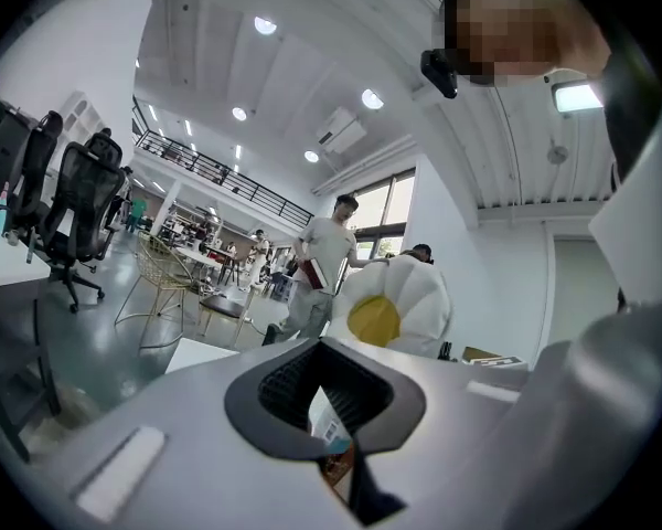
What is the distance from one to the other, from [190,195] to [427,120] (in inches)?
284.10

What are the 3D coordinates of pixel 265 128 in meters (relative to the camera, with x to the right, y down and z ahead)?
(-2.339, -5.015, 4.703)

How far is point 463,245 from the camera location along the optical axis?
2130mm

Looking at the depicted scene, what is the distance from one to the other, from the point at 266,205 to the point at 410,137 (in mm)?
5301

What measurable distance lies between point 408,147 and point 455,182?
9.243ft

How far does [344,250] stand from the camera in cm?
145.2

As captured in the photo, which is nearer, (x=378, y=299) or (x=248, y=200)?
(x=378, y=299)

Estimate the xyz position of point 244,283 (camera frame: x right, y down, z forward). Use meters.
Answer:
(-1.805, 0.400, 3.210)

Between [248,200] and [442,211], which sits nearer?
[442,211]

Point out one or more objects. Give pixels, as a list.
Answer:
- white printed pack [330,420]

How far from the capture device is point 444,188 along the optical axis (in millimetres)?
2637

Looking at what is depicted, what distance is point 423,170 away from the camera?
123.56 inches

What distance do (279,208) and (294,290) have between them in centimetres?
575.4

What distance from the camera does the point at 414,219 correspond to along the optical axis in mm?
2981

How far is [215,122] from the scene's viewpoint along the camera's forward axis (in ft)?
13.365

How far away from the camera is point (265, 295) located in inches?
179.09

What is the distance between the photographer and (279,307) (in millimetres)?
3811

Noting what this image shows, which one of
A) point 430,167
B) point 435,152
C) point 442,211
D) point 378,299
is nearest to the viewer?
point 378,299
